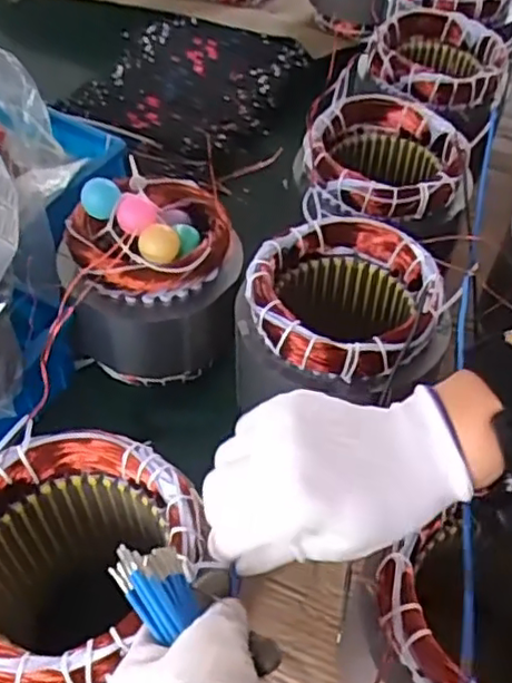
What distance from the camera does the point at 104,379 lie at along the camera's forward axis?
0.635 meters

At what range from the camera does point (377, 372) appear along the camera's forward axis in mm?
463

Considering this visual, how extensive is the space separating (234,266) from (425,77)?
288mm

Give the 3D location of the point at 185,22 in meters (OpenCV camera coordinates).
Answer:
(-0.096, -0.435, 0.991)

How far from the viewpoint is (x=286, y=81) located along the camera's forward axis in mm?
939

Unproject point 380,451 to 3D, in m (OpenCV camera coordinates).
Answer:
(0.056, 0.050, 0.312)

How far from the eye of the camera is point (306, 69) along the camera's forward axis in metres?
0.956

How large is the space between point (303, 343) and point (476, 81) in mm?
396

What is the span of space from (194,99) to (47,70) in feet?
1.143

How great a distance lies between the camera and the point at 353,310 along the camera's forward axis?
580mm

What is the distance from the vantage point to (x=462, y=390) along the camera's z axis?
0.322 meters

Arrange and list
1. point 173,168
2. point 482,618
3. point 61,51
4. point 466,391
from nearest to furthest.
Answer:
point 466,391 < point 482,618 < point 173,168 < point 61,51

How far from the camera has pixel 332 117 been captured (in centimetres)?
64.0

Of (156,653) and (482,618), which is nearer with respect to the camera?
(156,653)

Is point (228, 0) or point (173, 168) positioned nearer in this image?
point (173, 168)

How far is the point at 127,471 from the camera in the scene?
0.404m

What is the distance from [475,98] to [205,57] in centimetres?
39.2

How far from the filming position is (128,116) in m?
0.867

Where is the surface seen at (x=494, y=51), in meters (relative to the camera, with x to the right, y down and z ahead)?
(0.250, -0.301, 0.743)

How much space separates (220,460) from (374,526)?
81 millimetres

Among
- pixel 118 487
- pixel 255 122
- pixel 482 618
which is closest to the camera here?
pixel 118 487

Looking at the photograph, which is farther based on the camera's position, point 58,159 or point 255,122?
point 255,122

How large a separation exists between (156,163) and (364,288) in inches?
14.05
